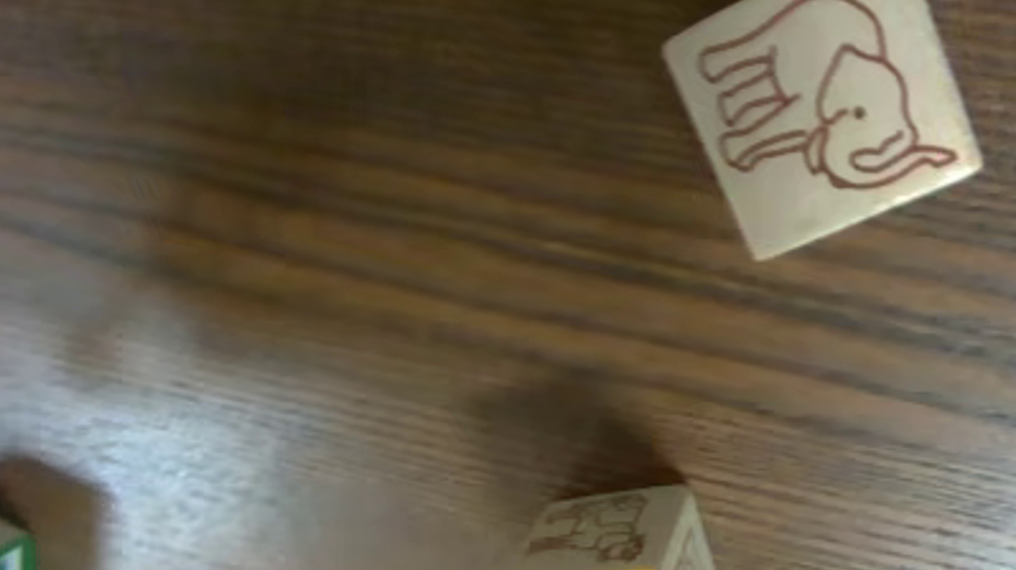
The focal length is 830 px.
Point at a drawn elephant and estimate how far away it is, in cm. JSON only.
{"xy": [811, 87], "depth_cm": 10.1}
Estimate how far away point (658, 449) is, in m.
0.15
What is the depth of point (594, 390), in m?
0.15
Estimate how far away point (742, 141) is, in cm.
10.5
